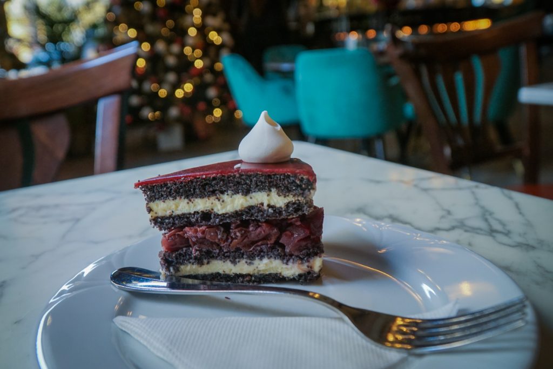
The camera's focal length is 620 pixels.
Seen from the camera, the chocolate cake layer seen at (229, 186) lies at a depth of 320 millimeters.
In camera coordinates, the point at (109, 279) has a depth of 285 millimeters.
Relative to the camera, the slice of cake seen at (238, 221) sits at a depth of 322 millimeters.
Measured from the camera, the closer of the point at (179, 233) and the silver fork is the silver fork.
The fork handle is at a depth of 277 millimeters.
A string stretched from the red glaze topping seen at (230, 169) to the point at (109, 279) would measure 81 millimeters.
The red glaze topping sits 318 millimeters from the camera.
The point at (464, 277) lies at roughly 268 millimeters from the camera.
